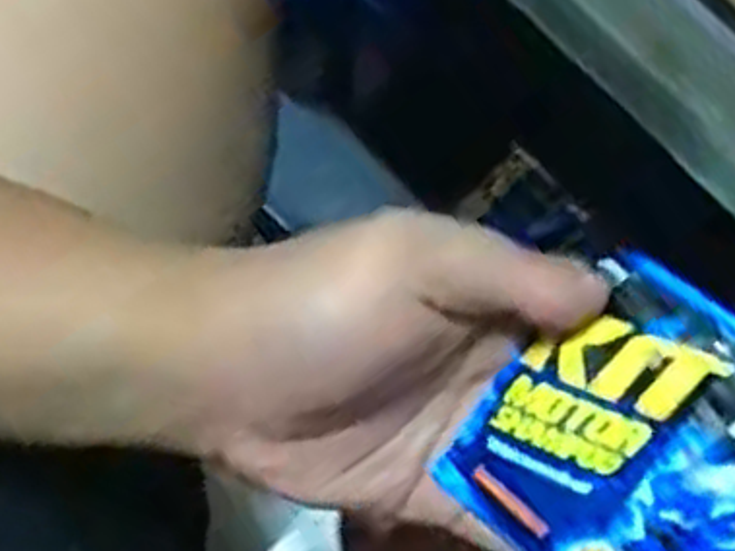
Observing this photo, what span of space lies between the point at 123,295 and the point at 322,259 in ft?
0.189

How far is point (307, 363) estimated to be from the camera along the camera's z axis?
35.4cm

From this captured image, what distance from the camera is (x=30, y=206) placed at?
14.63 inches

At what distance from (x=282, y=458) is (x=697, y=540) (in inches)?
4.56

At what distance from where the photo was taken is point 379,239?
350mm

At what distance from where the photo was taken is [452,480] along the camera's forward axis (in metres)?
0.374

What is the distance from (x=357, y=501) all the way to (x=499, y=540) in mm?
42

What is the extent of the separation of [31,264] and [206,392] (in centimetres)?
6.2

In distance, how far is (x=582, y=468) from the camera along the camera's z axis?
1.162 feet

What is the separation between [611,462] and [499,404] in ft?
0.121

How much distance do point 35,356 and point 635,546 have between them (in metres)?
0.172

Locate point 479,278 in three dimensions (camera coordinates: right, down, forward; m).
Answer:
(0.030, 0.001, 0.349)

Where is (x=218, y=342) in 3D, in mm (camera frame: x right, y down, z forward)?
(-41, 18, 356)

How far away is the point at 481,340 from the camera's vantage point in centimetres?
37.0

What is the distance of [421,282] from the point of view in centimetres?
34.8

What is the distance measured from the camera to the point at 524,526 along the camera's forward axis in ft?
1.194

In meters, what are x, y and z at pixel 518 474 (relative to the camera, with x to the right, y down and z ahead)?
(0.042, 0.055, 0.362)

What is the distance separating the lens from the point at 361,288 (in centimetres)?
34.9
